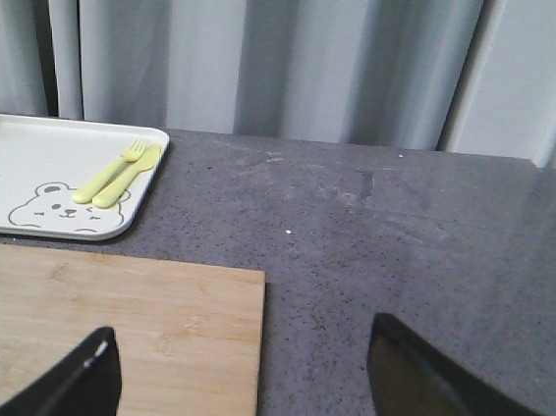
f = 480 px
**Question:** how far is the cutting board at column 11, row 308 in front of gripper along the direction its pointing
A: 48 centimetres B: 22 centimetres
**Answer:** B

**Question:** Identify whether the cutting board at column 11, row 308 is left or right of the gripper in the image.
A: left B: right
**Answer:** A

